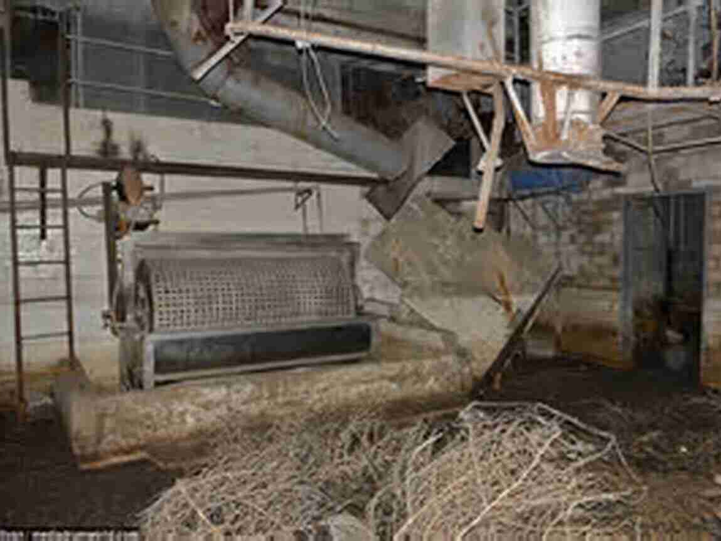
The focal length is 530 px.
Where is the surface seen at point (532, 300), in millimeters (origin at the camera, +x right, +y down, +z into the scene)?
(1952, 346, 6003)

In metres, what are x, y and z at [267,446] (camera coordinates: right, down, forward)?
(-0.50, 0.95, 2.86)

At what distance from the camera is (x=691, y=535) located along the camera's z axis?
2.70 metres

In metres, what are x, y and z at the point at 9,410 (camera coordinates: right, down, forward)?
(-3.48, 1.39, 5.20)

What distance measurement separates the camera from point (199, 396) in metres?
4.26

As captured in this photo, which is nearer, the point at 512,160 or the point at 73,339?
the point at 73,339

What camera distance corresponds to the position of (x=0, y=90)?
17.2 feet

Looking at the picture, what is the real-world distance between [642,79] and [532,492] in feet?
18.7

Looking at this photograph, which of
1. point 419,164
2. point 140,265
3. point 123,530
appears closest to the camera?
point 123,530

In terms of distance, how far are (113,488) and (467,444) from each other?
2.51m

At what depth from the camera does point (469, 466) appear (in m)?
2.26

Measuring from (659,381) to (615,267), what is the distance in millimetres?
1582

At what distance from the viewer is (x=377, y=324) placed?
214 inches

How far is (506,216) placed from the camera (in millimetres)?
8708

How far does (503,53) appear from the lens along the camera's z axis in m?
3.26

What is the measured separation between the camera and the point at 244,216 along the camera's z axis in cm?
658

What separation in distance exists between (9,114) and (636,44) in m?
6.94

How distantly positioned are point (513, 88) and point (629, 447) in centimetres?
298

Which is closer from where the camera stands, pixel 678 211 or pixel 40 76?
pixel 40 76

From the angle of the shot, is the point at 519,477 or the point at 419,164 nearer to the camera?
the point at 519,477

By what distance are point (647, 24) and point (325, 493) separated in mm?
4447

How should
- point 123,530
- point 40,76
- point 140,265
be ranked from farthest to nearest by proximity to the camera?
point 40,76 → point 140,265 → point 123,530

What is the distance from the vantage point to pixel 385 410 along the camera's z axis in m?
4.97
